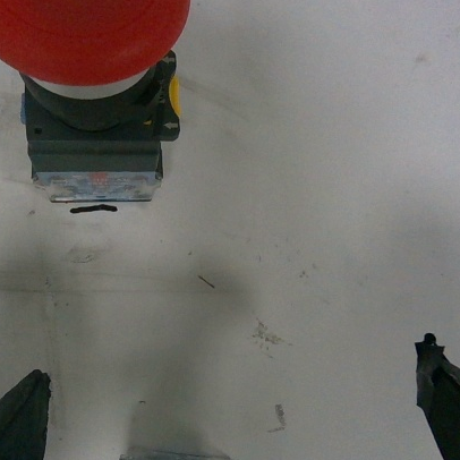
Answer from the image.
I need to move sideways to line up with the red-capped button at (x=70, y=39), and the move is 1.0 inches left.
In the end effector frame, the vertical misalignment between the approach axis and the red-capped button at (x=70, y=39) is 2.6 inches up.
